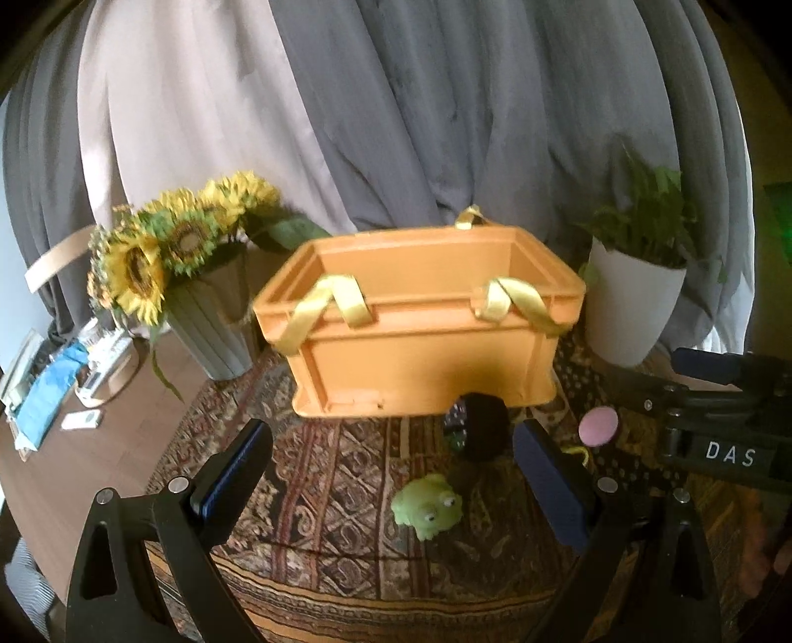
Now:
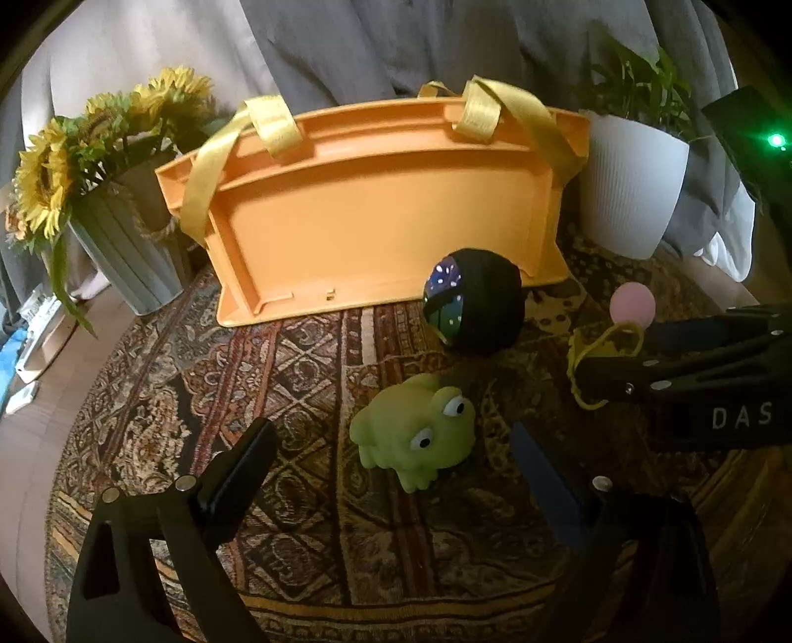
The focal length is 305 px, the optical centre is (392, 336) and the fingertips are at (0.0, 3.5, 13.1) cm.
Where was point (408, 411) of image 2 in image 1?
[424, 498]
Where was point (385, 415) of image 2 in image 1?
[411, 497]
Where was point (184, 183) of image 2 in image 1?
[279, 322]
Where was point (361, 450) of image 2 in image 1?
[395, 514]
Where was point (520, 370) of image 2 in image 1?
[502, 472]
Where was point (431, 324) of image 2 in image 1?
[447, 441]
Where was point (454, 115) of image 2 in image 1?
[477, 305]
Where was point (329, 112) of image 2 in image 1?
[391, 300]
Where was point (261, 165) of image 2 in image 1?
[339, 325]
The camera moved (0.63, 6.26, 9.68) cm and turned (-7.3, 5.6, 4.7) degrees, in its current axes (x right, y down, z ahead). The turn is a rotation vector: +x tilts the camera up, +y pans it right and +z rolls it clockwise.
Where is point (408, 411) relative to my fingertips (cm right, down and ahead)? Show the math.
Same point in image 1: (424, 498)
Lens distortion: too large to triangulate
Depth ≈ 11.5 cm
Right of the camera = (x − centre x) × depth / focal length = (408 − 392) × 11.5 / 305 = 0.6 cm
Down from the camera = (y − centre y) × depth / focal length = (411 − 336) × 11.5 / 305 = 2.8 cm
From the fingertips = (right, down, depth) − fingertips = (0.6, 2.8, 11.5) − (0.0, 3.5, 13.1) = (0.6, -0.7, -1.6) cm
Is that point where the fingertips would close? yes
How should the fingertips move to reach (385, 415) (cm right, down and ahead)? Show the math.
Same point in image 1: (411, 497)
Lens distortion: too large to triangulate
Depth ≈ 12.5 cm
Right of the camera = (x − centre x) × depth / focal length = (385 − 392) × 12.5 / 305 = -0.3 cm
Down from the camera = (y − centre y) × depth / focal length = (415 − 336) × 12.5 / 305 = 3.2 cm
From the fingertips = (right, down, depth) − fingertips = (-0.3, 3.2, 12.5) − (0.0, 3.5, 13.1) = (-0.3, -0.3, -0.6) cm
Is that point where the fingertips would close? yes
